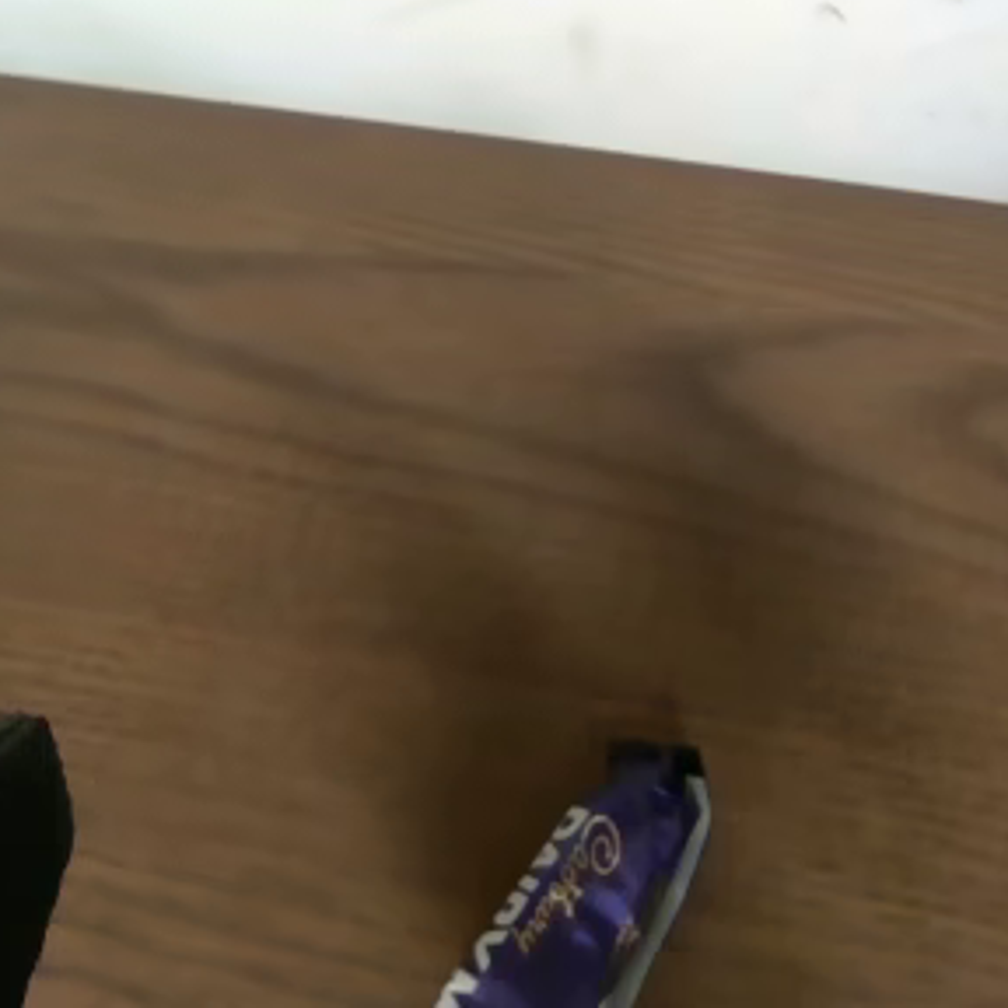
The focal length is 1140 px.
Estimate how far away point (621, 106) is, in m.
0.449
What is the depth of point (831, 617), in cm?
31.6
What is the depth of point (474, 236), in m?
0.400
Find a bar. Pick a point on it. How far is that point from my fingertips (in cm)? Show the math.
Where the fingertips would meet: pixel (567, 781), depth ≈ 9.5 cm
Bar: pixel (589, 887), depth ≈ 24.7 cm
Forward = object depth − fingertip depth = 24.7 − 9.5 = 15.2 cm
Right of the fingertips ≈ 0.3 cm
Down from the fingertips ≈ 7.7 cm
Distance = √(forward² + right² + down²) = √(15.2² + 0.3² + 7.7²) = 17.0 cm
